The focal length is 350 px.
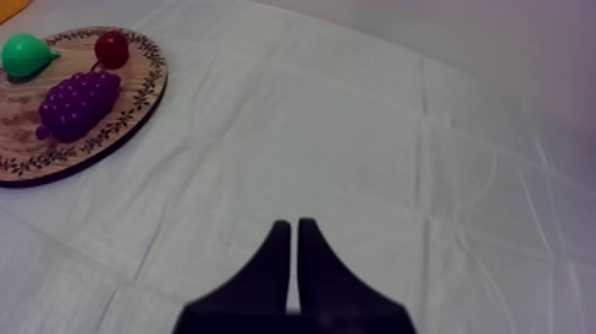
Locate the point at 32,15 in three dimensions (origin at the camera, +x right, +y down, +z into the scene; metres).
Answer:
(-0.541, -0.300, 0.468)

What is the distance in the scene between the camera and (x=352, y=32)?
577 mm

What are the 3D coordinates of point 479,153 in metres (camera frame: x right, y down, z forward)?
(0.238, -0.021, 0.438)

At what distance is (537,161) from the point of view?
0.465 meters

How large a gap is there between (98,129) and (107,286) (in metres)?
0.180

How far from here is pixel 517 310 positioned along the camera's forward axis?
287 millimetres

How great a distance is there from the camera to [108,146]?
12.24 inches

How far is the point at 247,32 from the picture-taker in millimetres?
514

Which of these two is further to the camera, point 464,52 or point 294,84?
point 464,52

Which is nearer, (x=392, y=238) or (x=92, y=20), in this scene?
(x=392, y=238)

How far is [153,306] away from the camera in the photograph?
0.762ft

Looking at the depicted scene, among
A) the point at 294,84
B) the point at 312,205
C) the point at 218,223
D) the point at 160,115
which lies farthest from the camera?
the point at 294,84

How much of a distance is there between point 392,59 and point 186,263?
45.3 centimetres

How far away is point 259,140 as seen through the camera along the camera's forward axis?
368mm

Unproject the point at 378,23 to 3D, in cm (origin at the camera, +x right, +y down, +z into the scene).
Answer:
(12.7, -26.1, 57.6)

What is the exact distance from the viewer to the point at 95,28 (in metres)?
0.453

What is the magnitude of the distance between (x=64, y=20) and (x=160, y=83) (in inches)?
12.61

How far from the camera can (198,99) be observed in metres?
0.394

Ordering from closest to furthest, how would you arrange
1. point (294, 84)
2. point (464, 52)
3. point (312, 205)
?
point (312, 205)
point (294, 84)
point (464, 52)

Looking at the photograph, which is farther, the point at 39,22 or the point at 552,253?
the point at 39,22

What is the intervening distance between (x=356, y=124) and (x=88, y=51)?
403mm

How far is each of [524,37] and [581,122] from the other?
0.257 m

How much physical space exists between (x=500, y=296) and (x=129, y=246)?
35.6 centimetres
